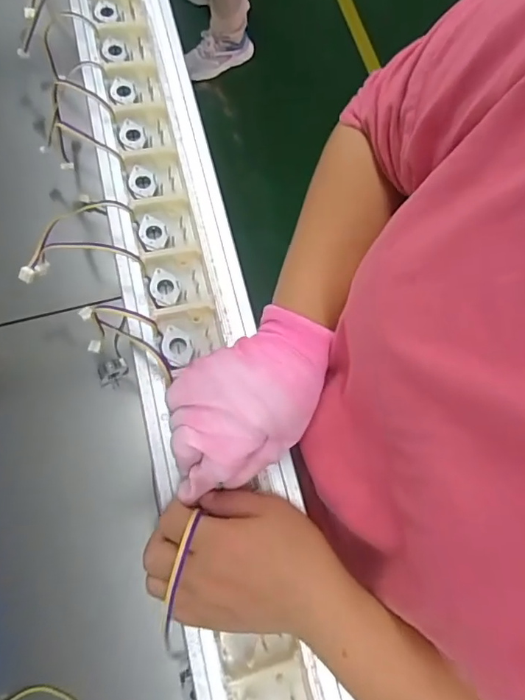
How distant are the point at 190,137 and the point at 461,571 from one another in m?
0.401

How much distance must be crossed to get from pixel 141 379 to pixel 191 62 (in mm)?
1497

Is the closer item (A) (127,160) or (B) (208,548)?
(B) (208,548)

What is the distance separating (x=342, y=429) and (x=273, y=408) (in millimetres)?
54

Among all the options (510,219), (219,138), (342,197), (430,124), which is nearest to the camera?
(510,219)

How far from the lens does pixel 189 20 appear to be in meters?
1.581

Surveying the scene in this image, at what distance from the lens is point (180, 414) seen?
319mm

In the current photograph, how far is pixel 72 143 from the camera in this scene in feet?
2.073

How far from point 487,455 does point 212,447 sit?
0.156 metres

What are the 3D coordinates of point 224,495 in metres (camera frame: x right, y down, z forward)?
(-0.026, 0.094, 0.338)

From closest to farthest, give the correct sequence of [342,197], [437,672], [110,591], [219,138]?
[437,672] < [342,197] < [110,591] < [219,138]

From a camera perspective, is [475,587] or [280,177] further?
[280,177]

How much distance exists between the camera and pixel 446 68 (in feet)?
0.796

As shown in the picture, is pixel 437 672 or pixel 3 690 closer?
pixel 437 672

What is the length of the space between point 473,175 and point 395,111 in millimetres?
100

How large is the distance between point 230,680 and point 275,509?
0.347 feet

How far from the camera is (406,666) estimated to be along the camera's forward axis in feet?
0.954

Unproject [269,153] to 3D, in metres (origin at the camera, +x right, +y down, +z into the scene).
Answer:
(0.022, -0.642, 1.536)

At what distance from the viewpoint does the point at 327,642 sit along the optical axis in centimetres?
29.5

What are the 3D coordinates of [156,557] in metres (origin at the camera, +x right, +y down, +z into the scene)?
(-0.067, 0.127, 0.320)

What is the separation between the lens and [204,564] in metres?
0.303

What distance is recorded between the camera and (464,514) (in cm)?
22.4

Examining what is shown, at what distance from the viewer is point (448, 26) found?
10.11 inches
